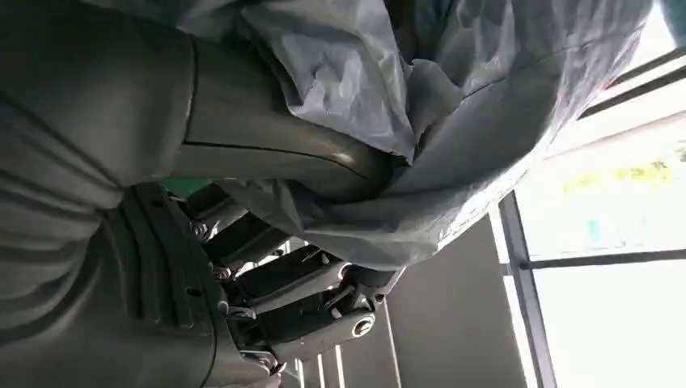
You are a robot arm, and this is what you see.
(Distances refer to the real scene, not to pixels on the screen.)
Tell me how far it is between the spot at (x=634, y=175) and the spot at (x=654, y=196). 0.15 meters
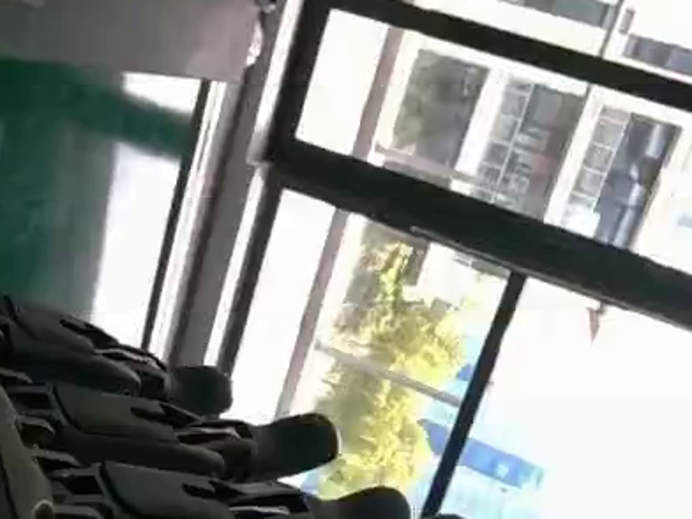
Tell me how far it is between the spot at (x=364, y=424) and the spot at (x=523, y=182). 1.09 meters
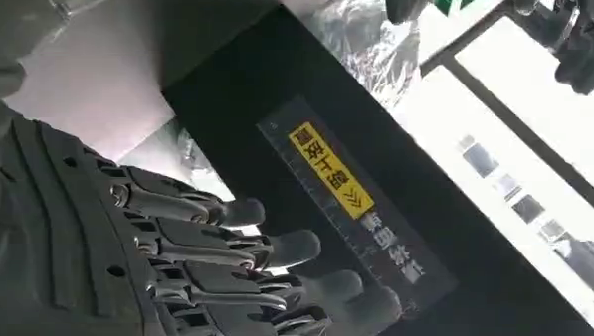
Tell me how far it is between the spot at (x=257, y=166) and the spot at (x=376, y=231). 0.11 meters
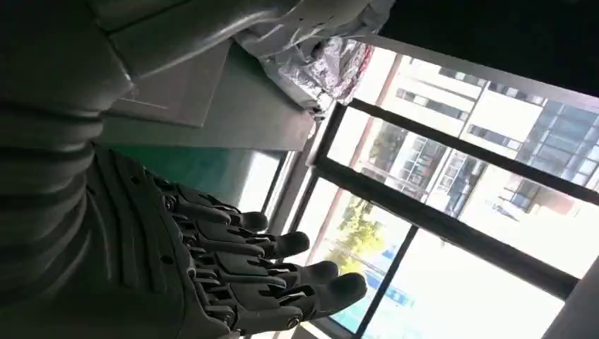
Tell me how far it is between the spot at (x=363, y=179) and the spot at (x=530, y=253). 1.23 meters
